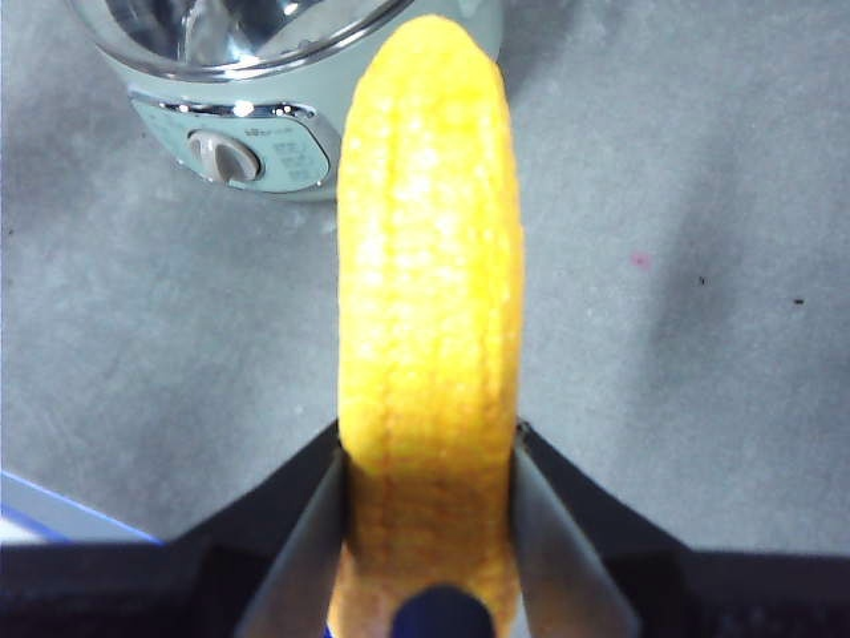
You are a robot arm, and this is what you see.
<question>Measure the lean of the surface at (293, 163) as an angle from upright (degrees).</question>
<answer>5</answer>
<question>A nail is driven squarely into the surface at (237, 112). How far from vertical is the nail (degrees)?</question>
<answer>65</answer>
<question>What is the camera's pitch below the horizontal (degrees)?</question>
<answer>69</answer>
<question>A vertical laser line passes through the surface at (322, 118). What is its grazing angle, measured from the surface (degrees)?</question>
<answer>10</answer>
